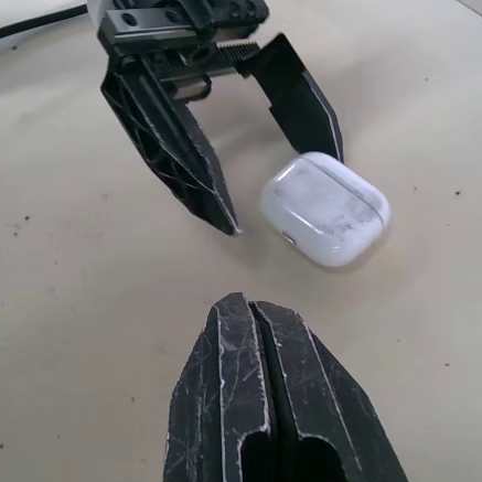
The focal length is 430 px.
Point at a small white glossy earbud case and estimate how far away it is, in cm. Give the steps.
Location: (327, 210)
Opposite edges: (283, 169), (367, 246)
Size in the image = sqrt((367 - 283)**2 + (246 - 169)**2) = 114 px
Physical size ~ 5.1 cm
Depth = focal length * physical size / size in the image = 430 * 5.1 / 114 = 19.2 cm
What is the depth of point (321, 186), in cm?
19.2
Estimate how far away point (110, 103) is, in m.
0.173
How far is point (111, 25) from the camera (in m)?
0.149
